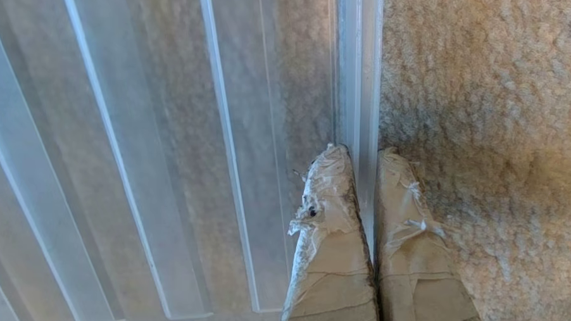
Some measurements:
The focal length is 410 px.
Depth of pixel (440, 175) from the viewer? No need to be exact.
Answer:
around 13 cm
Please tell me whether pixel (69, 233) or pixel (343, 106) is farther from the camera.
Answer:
pixel (69, 233)
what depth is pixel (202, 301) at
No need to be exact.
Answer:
around 16 cm
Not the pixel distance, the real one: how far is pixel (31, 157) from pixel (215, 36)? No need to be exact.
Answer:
around 7 cm
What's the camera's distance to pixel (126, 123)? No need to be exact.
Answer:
around 13 cm
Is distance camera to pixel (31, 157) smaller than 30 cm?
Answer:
yes
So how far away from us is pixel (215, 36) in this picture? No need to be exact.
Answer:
around 11 cm
